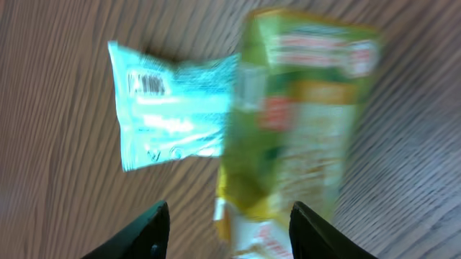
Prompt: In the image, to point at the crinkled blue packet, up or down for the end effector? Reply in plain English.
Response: Shift up, then it points at the crinkled blue packet.

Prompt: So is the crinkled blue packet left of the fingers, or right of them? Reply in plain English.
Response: The answer is left.

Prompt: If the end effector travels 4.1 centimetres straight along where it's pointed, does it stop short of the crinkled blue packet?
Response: yes

